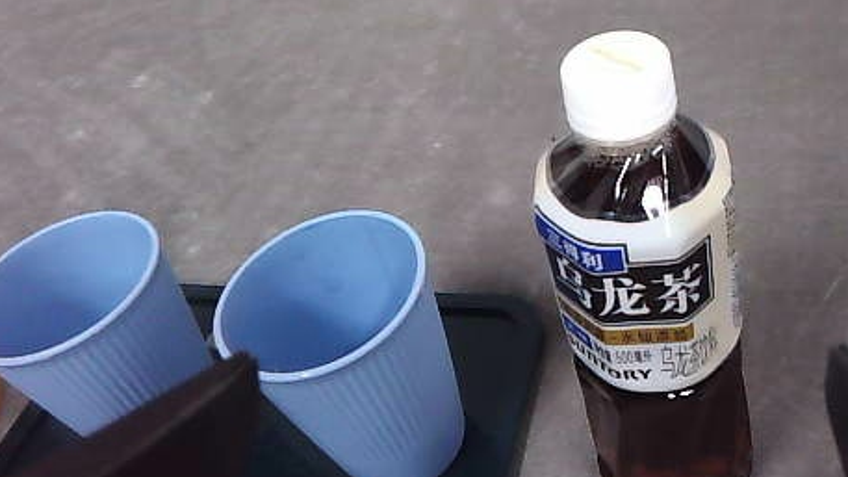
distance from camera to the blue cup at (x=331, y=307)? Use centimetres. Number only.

36

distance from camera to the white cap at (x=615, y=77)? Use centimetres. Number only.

22

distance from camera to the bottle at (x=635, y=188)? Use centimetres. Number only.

22

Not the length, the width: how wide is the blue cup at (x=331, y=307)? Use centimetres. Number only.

7

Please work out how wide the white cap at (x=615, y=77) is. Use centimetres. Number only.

3

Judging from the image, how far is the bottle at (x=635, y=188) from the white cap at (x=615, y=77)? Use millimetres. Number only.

31

